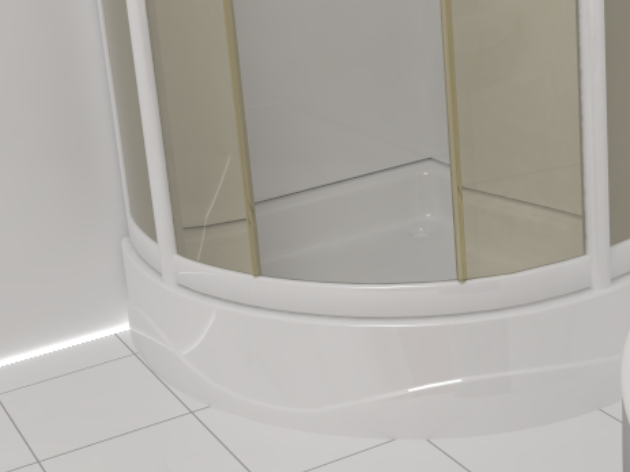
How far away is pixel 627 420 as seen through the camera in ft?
4.20

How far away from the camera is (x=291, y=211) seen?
2.99m

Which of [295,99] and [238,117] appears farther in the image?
[295,99]

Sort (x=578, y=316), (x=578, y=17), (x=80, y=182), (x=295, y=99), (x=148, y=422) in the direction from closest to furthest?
(x=578, y=17) → (x=578, y=316) → (x=148, y=422) → (x=80, y=182) → (x=295, y=99)

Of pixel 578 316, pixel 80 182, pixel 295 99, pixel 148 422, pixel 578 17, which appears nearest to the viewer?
pixel 578 17

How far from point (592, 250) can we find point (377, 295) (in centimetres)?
42

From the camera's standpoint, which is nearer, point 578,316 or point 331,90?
point 578,316

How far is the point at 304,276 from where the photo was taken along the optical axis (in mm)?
2889

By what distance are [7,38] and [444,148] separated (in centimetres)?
118

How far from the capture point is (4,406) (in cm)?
263

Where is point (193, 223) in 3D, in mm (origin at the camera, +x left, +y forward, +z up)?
(248, 2462, 25)

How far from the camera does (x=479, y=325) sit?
231 cm

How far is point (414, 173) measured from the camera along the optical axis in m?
3.15

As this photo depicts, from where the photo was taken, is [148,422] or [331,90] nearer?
[148,422]

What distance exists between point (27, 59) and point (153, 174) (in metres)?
0.44

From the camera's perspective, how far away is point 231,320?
244 cm

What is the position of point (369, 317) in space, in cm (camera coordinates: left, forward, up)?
(-10, 235, -15)

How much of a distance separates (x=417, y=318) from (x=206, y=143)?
526 millimetres

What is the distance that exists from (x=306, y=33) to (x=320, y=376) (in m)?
0.95

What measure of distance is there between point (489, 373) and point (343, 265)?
670 millimetres

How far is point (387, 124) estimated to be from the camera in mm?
3135

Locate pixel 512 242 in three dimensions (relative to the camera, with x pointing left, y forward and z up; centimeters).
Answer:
(-36, 229, -1)

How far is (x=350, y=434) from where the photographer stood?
7.89 feet
